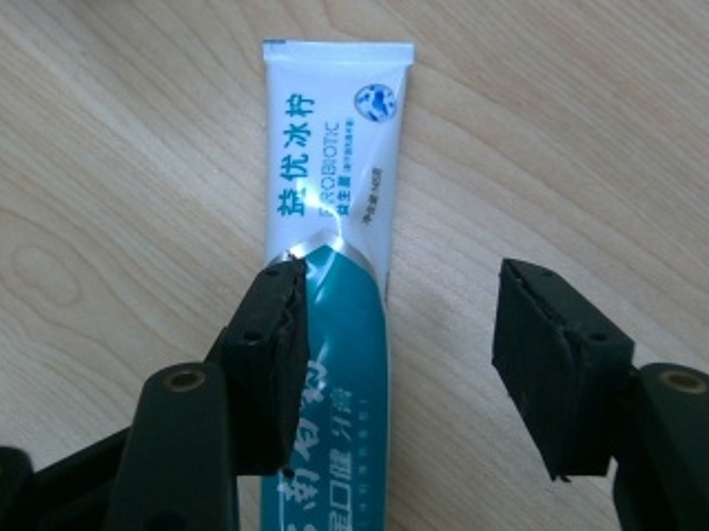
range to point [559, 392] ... 7 cm.
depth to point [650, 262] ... 15 cm.
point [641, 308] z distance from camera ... 15 cm.
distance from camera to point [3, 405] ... 14 cm.
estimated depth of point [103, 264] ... 15 cm.
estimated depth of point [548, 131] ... 15 cm.
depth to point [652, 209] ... 15 cm.
